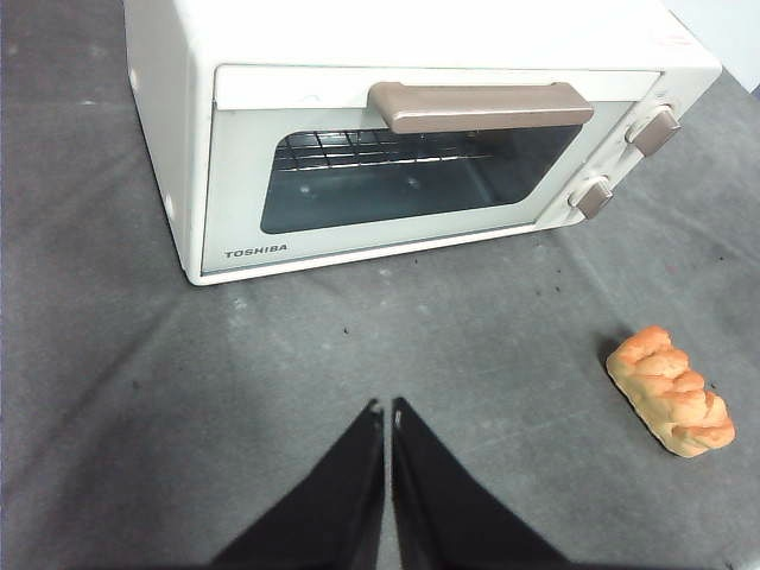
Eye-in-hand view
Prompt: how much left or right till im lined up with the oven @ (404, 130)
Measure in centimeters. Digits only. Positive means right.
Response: 0.8

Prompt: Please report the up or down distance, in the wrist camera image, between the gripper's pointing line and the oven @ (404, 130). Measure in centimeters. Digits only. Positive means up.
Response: 5.1

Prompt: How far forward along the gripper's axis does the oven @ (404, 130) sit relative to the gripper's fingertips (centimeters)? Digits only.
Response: 15.7

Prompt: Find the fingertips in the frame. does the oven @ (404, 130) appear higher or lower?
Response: higher

